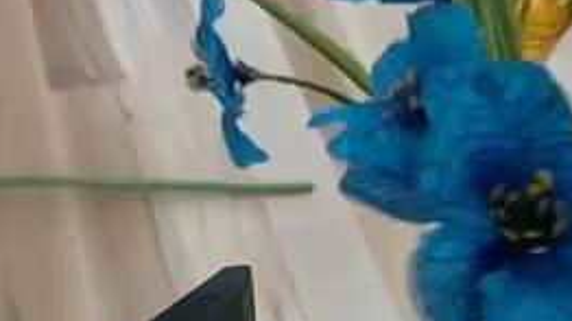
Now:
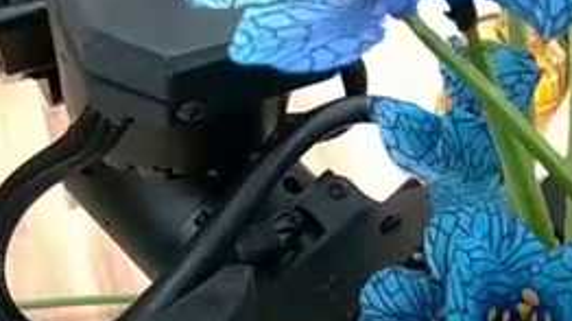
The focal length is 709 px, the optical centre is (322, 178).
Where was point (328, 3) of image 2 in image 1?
moved
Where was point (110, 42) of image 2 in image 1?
moved
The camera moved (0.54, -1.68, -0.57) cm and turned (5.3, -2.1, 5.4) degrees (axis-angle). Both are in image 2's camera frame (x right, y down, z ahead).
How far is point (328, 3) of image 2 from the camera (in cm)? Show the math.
Match in image 1: it moved, so can't triangulate
Estimated depth ≈ 9.3 cm
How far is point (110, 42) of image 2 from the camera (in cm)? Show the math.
Match in image 1: it moved, so can't triangulate
Estimated depth ≈ 13.0 cm
